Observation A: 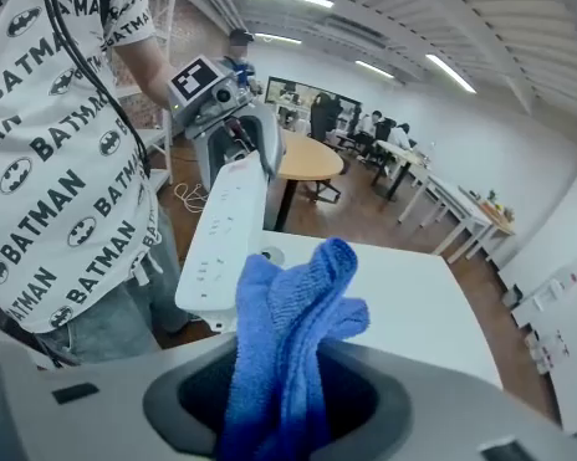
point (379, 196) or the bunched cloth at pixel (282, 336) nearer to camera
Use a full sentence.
Of point (379, 196) and the bunched cloth at pixel (282, 336), the shallower in depth is the bunched cloth at pixel (282, 336).
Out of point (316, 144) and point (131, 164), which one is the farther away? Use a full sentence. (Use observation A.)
For point (316, 144) versus point (131, 164), the deeper object is point (316, 144).
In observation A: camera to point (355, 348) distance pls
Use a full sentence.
Point (355, 348) is at a depth of 81mm.
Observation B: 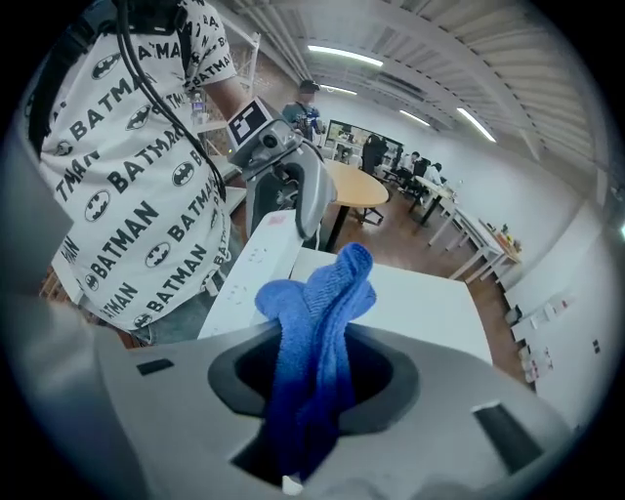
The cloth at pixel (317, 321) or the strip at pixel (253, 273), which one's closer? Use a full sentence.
Between the strip at pixel (253, 273) and the cloth at pixel (317, 321), the one that comes first in depth is the cloth.
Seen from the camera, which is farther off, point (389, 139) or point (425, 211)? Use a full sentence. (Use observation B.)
Of point (389, 139) and point (425, 211), the more distant from the viewpoint is point (389, 139).
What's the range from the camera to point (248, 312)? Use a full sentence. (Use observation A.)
From where the picture was taken, point (248, 312) is about 92mm away.
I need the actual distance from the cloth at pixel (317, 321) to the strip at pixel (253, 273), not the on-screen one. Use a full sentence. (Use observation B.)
Measured in 3D, the distance from the cloth at pixel (317, 321) to the strip at pixel (253, 273) is 73mm.
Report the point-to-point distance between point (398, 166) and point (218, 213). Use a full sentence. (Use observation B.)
Measured point to point, point (398, 166) and point (218, 213) are 5117mm apart.
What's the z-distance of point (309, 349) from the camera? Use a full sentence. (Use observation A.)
Seen from the camera, point (309, 349) lies at a depth of 80mm.
